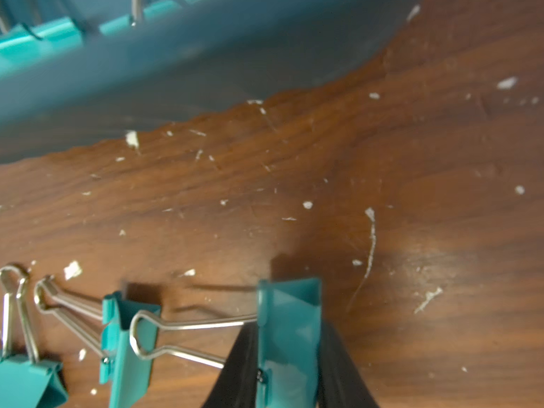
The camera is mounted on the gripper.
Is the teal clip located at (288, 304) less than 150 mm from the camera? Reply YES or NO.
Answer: YES
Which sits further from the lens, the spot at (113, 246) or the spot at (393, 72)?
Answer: The spot at (113, 246) is the farther one.
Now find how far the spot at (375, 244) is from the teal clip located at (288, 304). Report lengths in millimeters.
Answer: 40 mm or so.
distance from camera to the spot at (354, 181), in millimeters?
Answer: About 91 mm from the camera.
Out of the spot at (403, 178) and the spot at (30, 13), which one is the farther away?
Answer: The spot at (30, 13) is the more distant one.
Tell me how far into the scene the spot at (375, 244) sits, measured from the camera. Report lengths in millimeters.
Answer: Its depth is about 92 mm.
